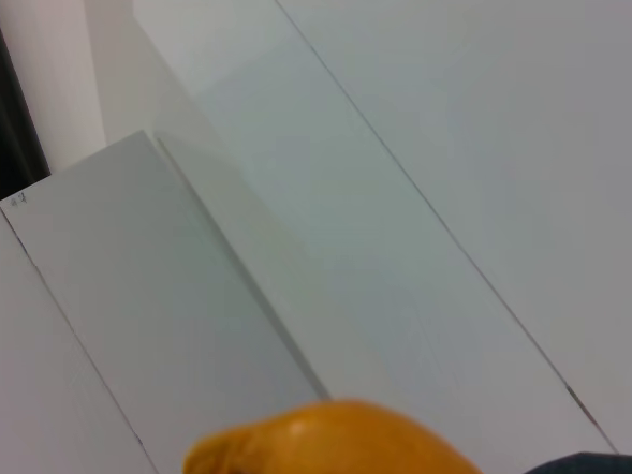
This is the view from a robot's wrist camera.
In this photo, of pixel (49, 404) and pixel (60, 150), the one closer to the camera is pixel (49, 404).
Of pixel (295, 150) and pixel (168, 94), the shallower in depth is pixel (295, 150).
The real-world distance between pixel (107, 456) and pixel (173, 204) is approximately 51 centimeters.
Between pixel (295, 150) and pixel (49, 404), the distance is 82 centimeters.
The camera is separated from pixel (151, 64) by 117 centimeters.
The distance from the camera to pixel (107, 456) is 127 centimeters.
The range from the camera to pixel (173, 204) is 137 centimeters.
